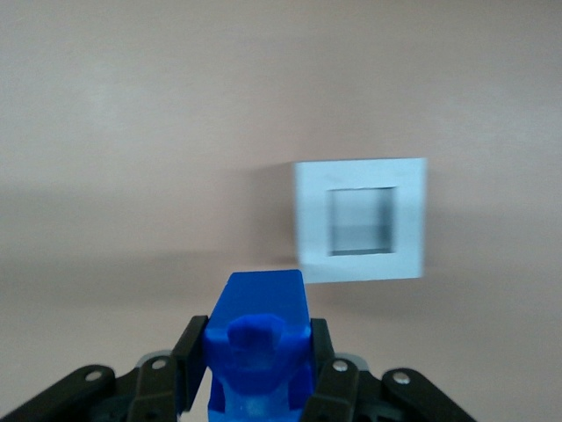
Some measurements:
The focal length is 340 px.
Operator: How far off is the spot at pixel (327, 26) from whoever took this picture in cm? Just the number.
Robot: 29.8
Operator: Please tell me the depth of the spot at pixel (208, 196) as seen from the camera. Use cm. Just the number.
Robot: 31.9
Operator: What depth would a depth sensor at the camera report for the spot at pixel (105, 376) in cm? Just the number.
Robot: 10.1
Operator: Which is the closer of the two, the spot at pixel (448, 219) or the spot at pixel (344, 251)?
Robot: spot at pixel (344, 251)
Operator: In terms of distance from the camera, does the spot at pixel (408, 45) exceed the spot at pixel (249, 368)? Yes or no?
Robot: Yes.
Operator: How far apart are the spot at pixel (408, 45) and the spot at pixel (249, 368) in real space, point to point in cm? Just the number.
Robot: 29.9
